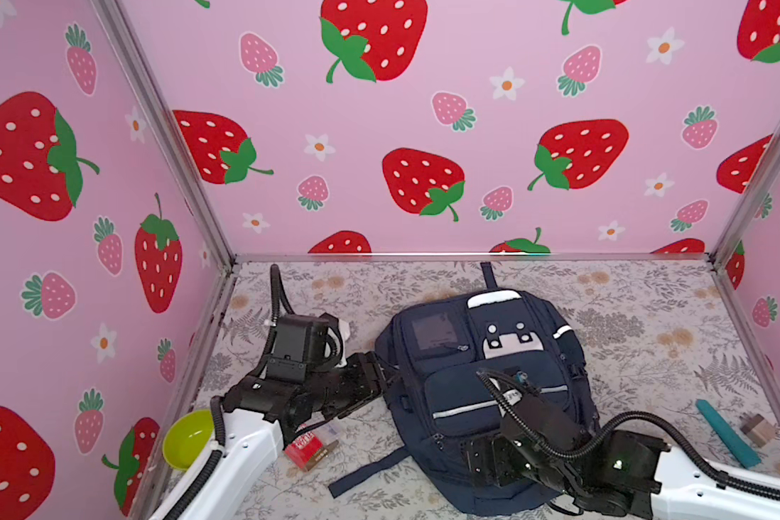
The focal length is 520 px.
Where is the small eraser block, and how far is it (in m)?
(761, 431), 0.934 m
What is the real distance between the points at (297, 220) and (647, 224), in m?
0.816
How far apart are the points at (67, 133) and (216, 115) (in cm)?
28.0
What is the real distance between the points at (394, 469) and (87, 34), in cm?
85.3
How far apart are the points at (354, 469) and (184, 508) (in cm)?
47.6
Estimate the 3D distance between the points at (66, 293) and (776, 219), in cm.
129.5
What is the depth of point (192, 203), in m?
1.116
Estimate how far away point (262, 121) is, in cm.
102.0
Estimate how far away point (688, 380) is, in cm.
102.9
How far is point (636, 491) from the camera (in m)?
0.516
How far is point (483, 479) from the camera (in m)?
0.679
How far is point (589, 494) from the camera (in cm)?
54.4
